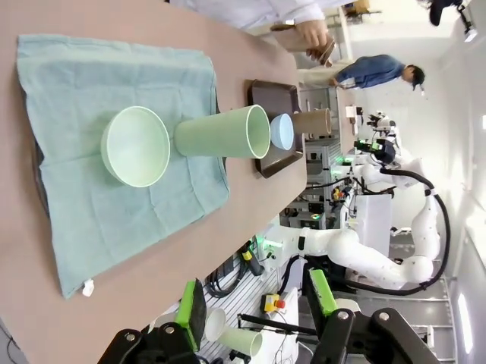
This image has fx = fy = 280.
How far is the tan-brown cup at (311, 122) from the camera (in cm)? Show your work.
Actual size ~ 7.5 cm
Opposite edges: (310, 111), (313, 133)
Size in pixels = sqrt((313 - 310)**2 + (133 - 111)**2) = 22 px
Distance from the camera = focal length * actual size / size in pixels = 280 * 7.5 / 22 = 95.5 cm
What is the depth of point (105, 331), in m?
0.36
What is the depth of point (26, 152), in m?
0.27
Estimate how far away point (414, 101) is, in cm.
377.1
